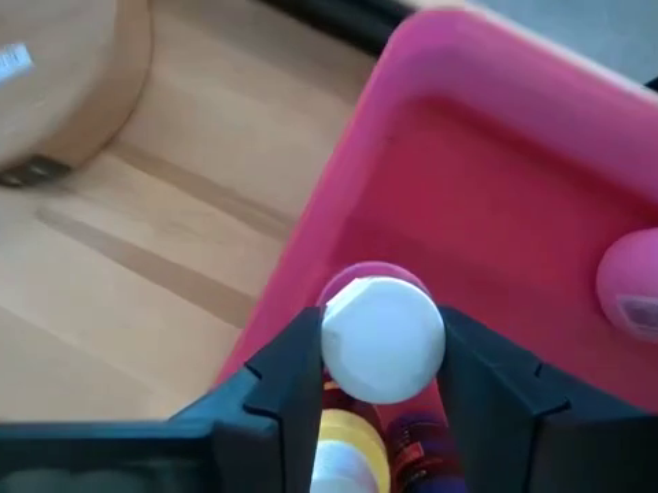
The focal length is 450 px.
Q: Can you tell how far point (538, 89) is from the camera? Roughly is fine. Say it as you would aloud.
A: fifteen centimetres
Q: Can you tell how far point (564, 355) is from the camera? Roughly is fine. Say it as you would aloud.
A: twenty centimetres
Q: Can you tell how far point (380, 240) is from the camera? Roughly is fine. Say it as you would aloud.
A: twenty centimetres
